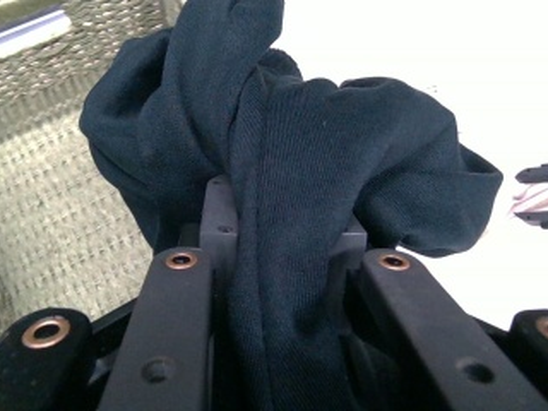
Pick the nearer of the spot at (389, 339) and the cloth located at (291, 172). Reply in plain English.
In this photo, of the spot at (389, 339) and the cloth located at (291, 172), the one closer to the camera is the spot at (389, 339).
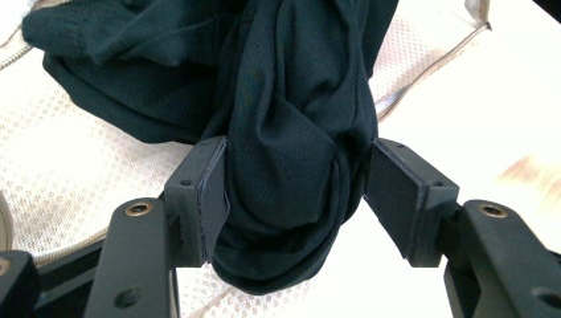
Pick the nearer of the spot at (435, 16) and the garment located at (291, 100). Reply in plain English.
In this photo, of the spot at (435, 16) and the garment located at (291, 100), the one closer to the camera is the garment located at (291, 100).
